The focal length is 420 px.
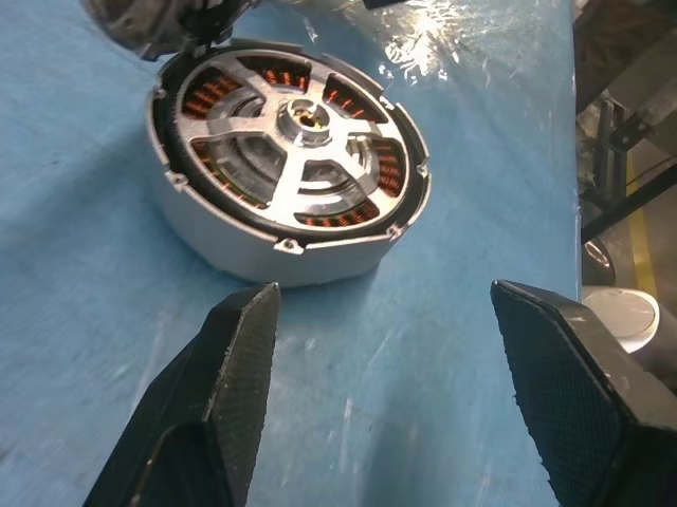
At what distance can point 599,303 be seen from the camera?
38.4cm

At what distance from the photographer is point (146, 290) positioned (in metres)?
0.123

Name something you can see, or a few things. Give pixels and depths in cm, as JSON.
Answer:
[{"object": "spoked rotor", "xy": [297, 131], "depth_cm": 12.8}]

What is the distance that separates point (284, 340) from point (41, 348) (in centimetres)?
6.5

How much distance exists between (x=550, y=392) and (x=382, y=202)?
0.240 feet

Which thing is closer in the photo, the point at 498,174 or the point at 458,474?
the point at 458,474

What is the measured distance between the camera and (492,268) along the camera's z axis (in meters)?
0.182

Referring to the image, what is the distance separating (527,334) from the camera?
0.279ft

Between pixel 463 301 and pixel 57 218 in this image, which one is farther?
pixel 463 301

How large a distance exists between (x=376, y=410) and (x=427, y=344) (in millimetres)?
32

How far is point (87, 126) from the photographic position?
147 millimetres

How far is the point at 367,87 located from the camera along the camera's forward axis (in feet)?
0.523

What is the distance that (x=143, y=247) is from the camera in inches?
5.11

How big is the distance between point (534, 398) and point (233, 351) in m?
0.059

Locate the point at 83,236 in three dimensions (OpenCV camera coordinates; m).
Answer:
(-0.079, -0.007, 0.125)

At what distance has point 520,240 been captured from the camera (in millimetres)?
201

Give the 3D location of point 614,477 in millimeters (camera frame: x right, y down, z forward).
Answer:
(40, 32, 61)

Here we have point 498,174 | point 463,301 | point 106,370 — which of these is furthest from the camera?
point 498,174
